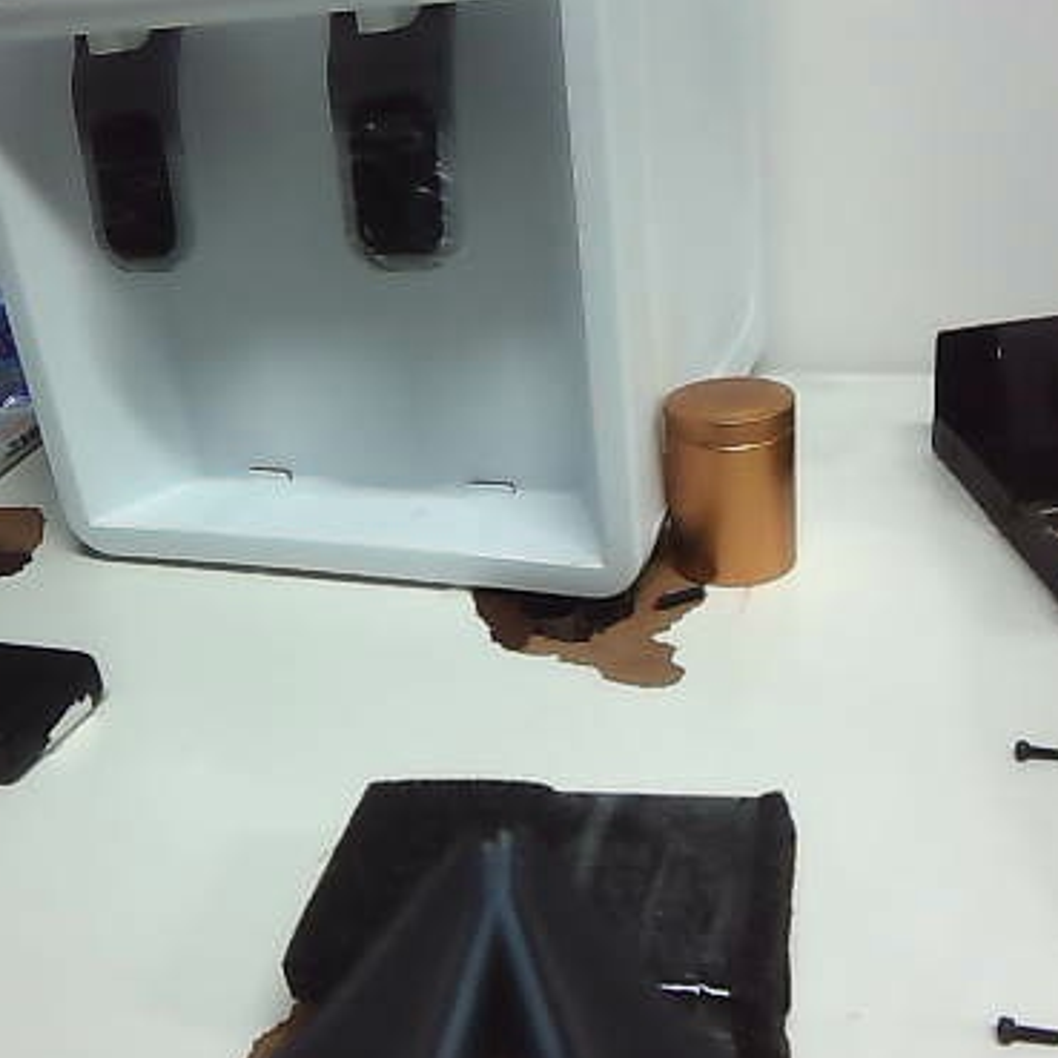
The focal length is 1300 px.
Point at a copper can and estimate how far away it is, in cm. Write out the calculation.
Position in the image: (726, 451)
Endpoints: (726, 379), (732, 582)
Size in the image = sqrt((732 - 726)^2 + (582 - 379)^2) = 203 px
Physical size ≈ 7.4 cm
Depth = focal length * physical size / size in the image = 1300 * 7.4 / 203 = 47.4 cm
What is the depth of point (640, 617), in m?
0.459
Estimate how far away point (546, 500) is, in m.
0.497
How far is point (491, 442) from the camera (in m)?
0.501
